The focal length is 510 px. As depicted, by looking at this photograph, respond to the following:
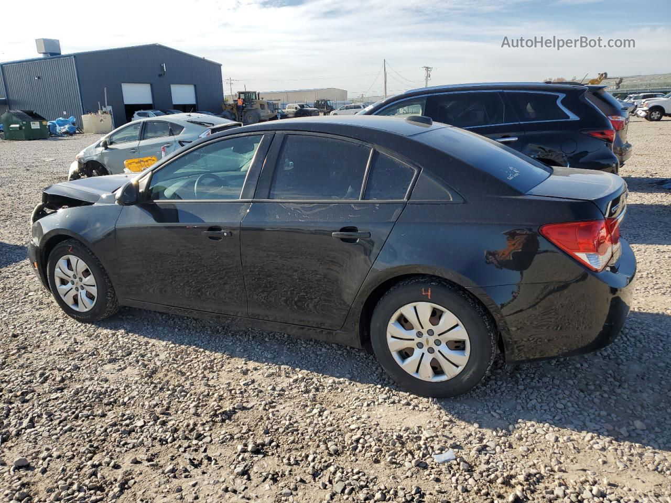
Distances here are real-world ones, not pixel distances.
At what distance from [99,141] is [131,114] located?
35.1 metres

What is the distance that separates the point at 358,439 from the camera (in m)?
2.82

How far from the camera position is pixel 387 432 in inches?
113

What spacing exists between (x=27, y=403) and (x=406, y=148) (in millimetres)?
2882

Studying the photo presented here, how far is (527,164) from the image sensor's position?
11.5 ft

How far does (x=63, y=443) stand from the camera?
2.87m

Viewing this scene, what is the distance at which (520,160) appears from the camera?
3557 mm

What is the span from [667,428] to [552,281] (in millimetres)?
1010

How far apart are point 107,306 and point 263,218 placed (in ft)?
5.79

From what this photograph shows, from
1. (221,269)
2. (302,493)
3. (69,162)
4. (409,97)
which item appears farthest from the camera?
(69,162)

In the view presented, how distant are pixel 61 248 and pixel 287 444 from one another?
2.77 m

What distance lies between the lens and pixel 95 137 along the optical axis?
3506 centimetres

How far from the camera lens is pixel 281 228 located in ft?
11.1

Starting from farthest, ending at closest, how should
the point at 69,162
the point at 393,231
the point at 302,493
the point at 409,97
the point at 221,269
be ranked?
the point at 69,162 → the point at 409,97 → the point at 221,269 → the point at 393,231 → the point at 302,493

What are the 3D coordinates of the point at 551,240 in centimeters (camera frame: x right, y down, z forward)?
(115, -6, 274)

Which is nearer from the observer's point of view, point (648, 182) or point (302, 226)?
point (302, 226)

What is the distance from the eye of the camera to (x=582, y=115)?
7.00 m

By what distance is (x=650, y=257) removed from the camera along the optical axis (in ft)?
18.2

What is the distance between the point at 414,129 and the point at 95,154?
10059 mm

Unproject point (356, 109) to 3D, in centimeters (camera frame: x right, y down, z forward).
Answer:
(153, -1048, 3791)

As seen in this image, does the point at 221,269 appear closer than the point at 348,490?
No

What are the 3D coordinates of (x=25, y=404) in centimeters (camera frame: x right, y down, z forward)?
(-196, 97, 325)

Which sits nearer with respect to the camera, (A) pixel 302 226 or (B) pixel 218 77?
(A) pixel 302 226
